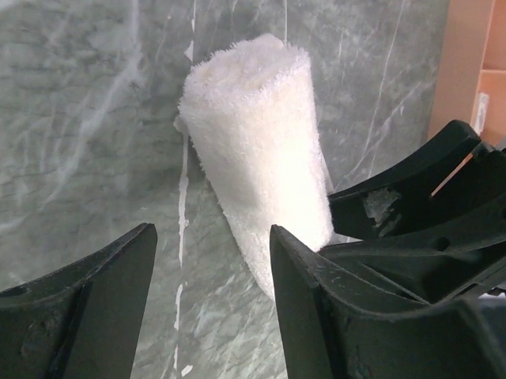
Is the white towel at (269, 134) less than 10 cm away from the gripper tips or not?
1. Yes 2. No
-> 1
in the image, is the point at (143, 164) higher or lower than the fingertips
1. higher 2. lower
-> 1
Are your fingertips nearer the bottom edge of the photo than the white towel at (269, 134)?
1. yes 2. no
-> 1
